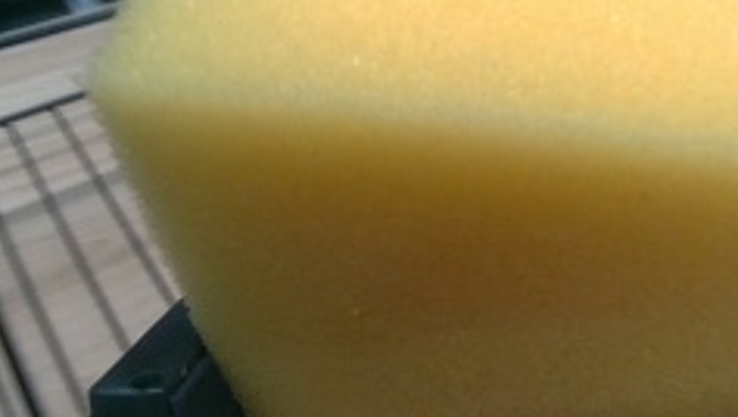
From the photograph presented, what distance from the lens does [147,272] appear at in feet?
0.914

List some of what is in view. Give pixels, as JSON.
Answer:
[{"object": "sponge", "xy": [596, 222]}]

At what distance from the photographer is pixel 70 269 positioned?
281 millimetres

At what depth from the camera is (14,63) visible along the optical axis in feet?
1.233

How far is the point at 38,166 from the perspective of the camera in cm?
32.3

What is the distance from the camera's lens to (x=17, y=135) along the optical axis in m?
0.337

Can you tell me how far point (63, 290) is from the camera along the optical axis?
0.899 feet
